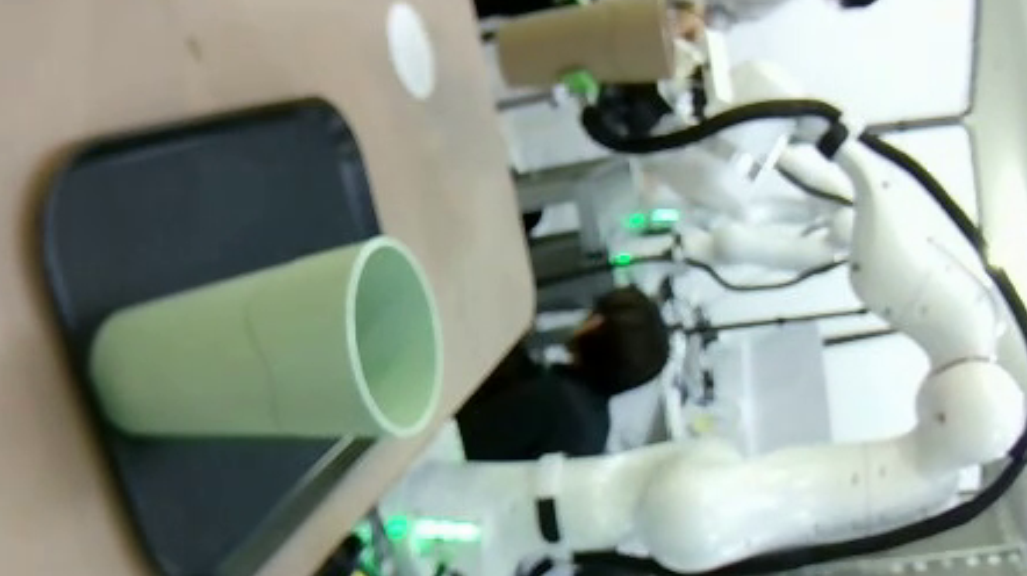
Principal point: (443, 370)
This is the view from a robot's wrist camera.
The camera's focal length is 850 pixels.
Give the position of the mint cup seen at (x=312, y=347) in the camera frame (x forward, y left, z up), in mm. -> (332, 52, 10)
